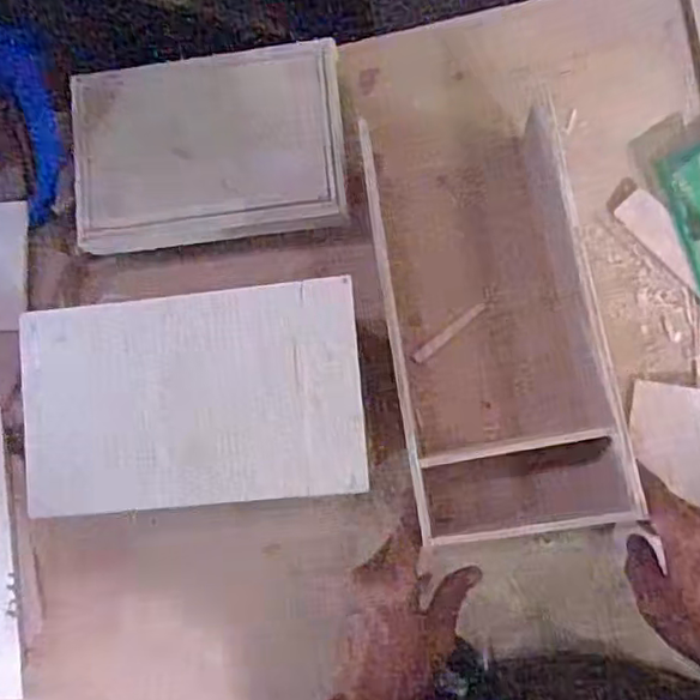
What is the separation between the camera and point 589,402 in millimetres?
558

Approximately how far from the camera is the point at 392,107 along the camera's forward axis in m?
0.607

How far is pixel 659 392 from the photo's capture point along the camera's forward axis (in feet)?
1.803

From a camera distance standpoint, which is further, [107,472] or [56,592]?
[56,592]

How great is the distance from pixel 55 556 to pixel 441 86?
1.646 feet

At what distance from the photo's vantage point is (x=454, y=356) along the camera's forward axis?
1.907ft

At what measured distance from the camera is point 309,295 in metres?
0.461

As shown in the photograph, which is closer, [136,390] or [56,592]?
[136,390]

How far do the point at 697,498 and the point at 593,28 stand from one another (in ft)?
1.254

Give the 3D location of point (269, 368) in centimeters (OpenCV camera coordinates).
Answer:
(-5.2, 1.2, 46.7)

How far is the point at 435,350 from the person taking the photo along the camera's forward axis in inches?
22.93

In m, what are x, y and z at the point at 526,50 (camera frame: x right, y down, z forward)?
(0.145, -0.246, 0.595)

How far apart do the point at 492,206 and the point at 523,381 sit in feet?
0.481

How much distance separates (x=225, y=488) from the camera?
0.467 metres

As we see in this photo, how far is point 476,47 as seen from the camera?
1.967 feet

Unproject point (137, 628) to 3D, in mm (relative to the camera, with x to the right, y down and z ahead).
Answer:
(-175, 229, 596)

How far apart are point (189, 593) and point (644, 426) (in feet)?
1.266

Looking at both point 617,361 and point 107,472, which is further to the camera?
point 617,361

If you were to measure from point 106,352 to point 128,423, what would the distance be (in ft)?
0.160

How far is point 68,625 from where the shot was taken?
0.594 m

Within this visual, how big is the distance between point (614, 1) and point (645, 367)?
299mm
